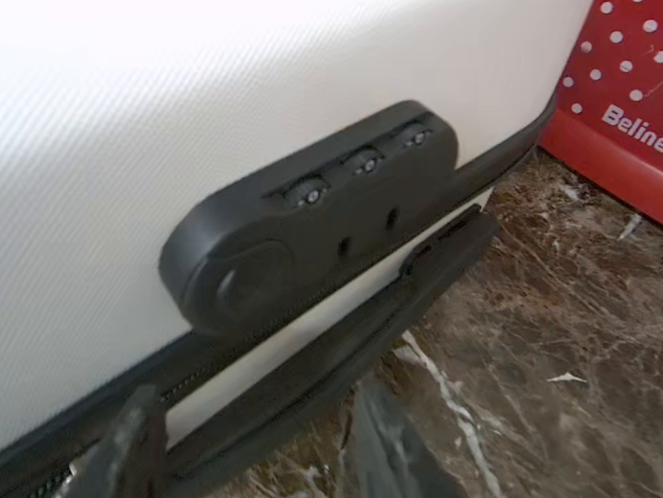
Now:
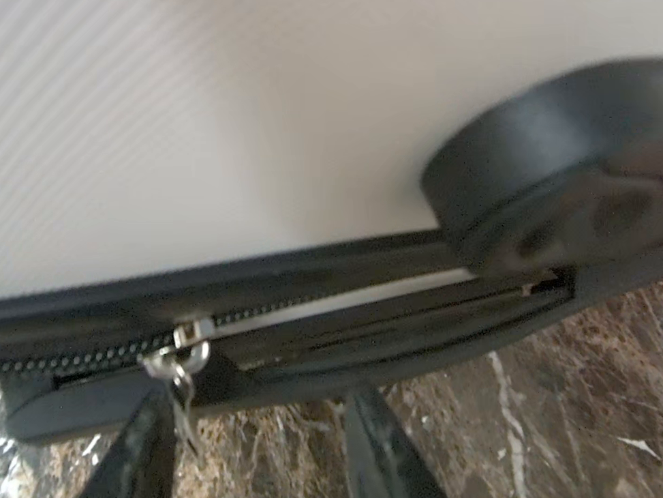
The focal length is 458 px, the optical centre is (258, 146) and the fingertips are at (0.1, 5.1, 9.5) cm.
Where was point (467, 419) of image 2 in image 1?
[420, 426]
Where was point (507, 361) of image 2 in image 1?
[438, 358]
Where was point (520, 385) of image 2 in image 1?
[455, 374]
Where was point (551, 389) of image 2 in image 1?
[481, 365]
